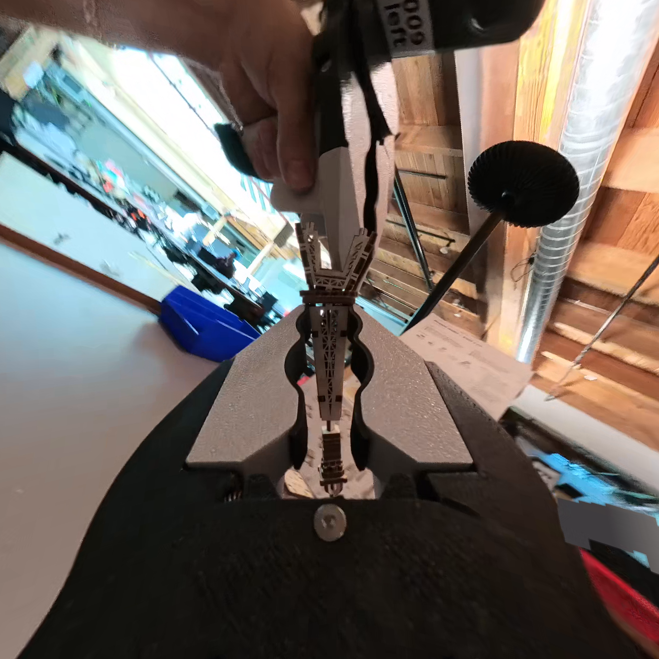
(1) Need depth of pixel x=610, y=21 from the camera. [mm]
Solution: 1099mm
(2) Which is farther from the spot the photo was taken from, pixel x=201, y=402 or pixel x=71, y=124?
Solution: pixel x=71, y=124
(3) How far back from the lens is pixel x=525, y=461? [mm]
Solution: 64mm
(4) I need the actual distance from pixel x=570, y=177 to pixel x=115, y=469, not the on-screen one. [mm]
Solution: 1395mm
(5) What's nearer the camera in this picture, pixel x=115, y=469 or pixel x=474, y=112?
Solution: pixel x=115, y=469
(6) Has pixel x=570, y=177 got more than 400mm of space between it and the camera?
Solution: yes
